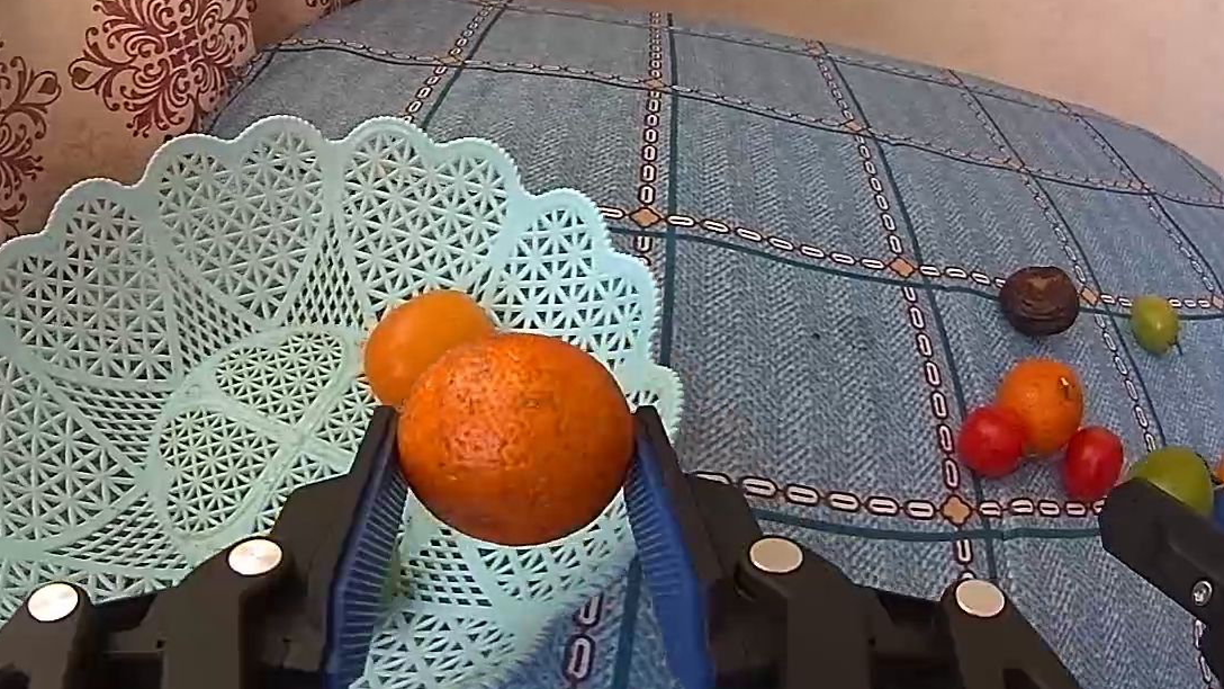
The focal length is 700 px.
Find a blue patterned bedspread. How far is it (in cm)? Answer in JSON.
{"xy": [827, 209], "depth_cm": 31.6}
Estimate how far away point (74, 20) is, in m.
0.319
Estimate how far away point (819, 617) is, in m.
0.064
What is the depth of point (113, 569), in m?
0.156
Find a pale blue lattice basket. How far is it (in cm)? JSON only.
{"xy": [158, 372], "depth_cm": 22.0}
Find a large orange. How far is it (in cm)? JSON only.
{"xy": [514, 432], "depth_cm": 10.0}
